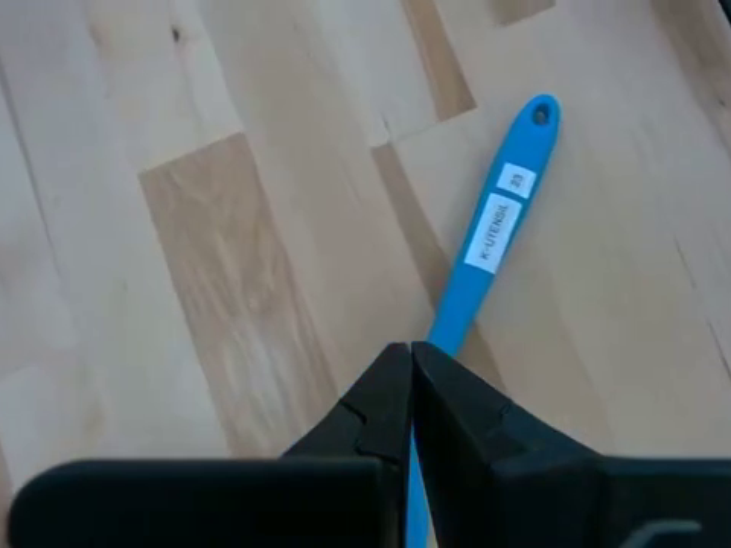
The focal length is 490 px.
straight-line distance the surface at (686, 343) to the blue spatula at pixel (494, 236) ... 79 millimetres
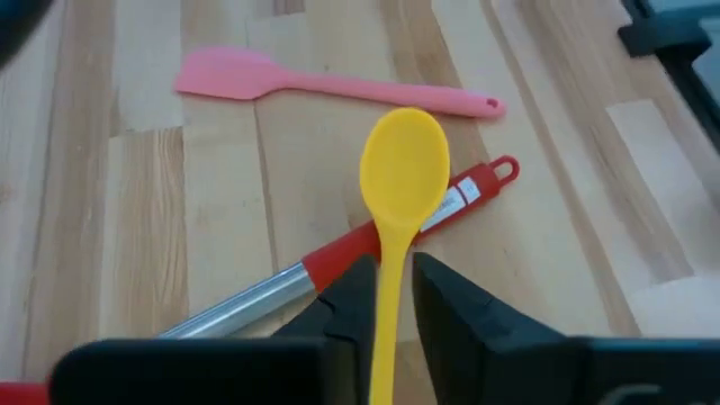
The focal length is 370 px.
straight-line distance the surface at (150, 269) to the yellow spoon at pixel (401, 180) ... 138 millimetres
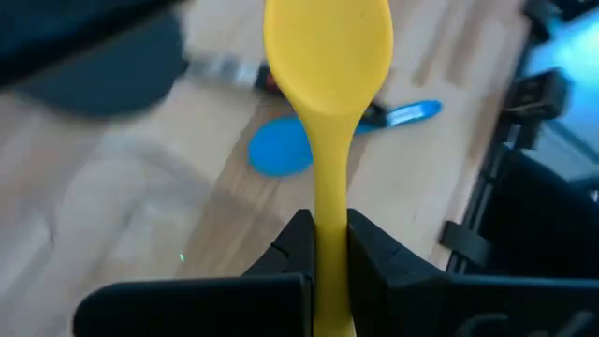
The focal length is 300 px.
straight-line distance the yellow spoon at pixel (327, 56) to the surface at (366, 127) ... 189 millimetres
